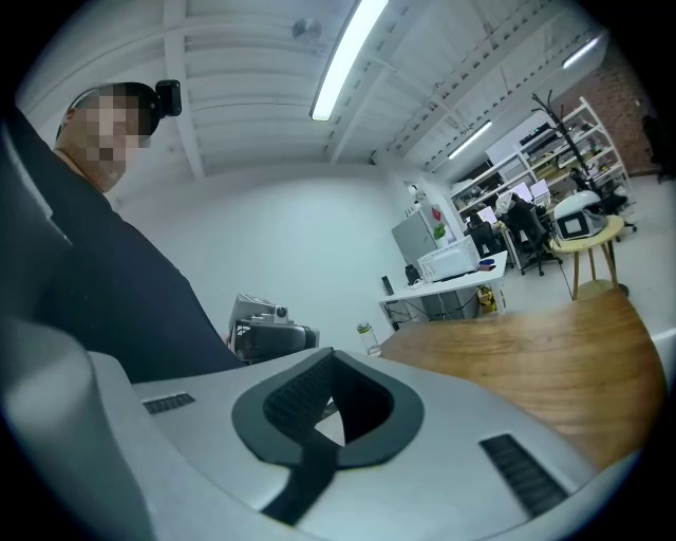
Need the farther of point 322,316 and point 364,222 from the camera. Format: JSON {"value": "point 364,222"}
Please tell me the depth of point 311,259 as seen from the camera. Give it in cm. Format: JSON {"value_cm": 152}
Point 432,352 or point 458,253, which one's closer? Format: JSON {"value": "point 432,352"}
